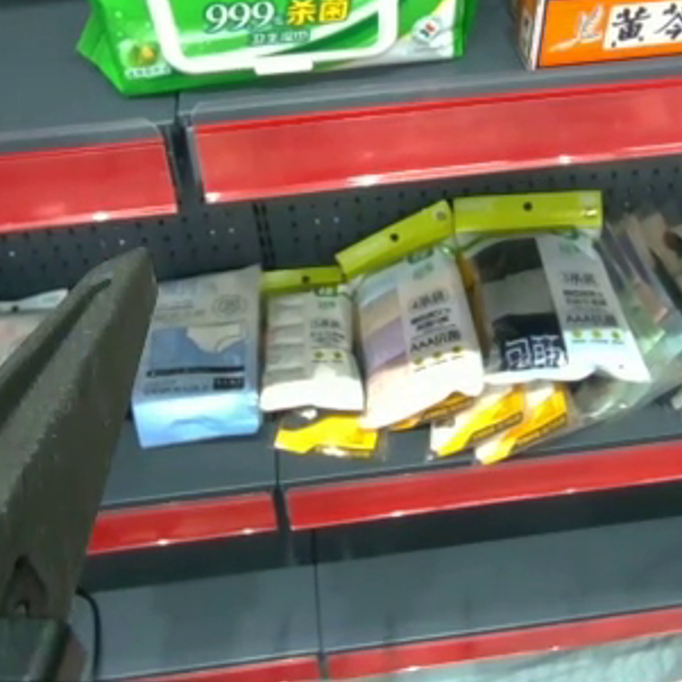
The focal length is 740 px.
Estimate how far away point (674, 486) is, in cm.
104.7
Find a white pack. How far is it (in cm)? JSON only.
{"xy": [309, 365], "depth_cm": 71.3}
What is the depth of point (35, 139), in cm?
37.2
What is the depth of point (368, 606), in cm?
96.8
